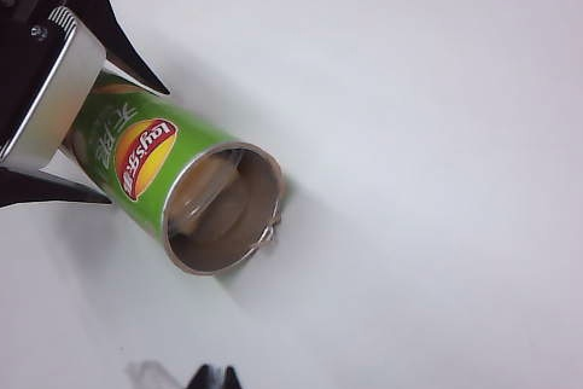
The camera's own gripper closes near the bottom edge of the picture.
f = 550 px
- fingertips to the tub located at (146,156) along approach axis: 6 inches
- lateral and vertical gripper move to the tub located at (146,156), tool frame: 2 inches left / 2 inches down
